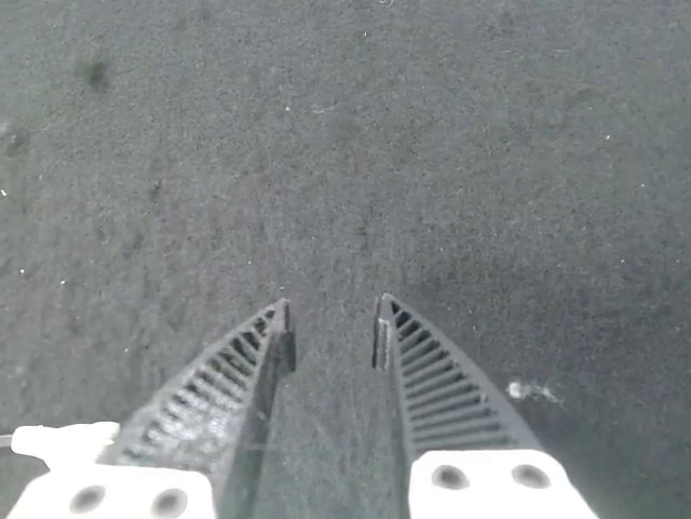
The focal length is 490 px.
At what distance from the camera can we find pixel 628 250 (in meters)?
0.155

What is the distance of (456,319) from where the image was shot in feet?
0.533

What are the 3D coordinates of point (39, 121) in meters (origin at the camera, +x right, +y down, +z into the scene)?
(-0.147, -0.064, 0.241)

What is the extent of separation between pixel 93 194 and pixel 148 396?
0.095 meters

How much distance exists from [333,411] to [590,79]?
0.147 metres

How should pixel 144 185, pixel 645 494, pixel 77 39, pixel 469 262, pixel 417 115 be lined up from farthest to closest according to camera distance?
pixel 77 39, pixel 144 185, pixel 417 115, pixel 469 262, pixel 645 494

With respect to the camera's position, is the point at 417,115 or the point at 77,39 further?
the point at 77,39

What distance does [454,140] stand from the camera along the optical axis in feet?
0.597

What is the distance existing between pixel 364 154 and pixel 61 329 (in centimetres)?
14.2

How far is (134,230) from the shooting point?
20.7 centimetres

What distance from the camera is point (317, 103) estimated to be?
0.664 feet

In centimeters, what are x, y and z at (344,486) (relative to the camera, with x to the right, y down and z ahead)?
(0.2, 7.4, 15.6)

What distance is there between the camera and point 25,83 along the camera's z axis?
0.252m

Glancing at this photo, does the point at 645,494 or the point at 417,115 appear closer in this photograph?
the point at 645,494

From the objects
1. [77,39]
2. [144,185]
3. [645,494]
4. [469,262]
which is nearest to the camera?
[645,494]

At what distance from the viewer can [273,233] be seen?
19.0cm

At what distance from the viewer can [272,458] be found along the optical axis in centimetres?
16.5

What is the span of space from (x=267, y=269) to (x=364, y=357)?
5.0 centimetres

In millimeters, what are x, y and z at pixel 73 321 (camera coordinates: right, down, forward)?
(-109, 28, 201)

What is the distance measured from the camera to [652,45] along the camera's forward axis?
0.570ft

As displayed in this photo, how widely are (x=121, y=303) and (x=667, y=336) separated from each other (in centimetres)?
19.2

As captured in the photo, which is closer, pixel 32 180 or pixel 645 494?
pixel 645 494

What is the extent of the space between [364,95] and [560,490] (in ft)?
0.525
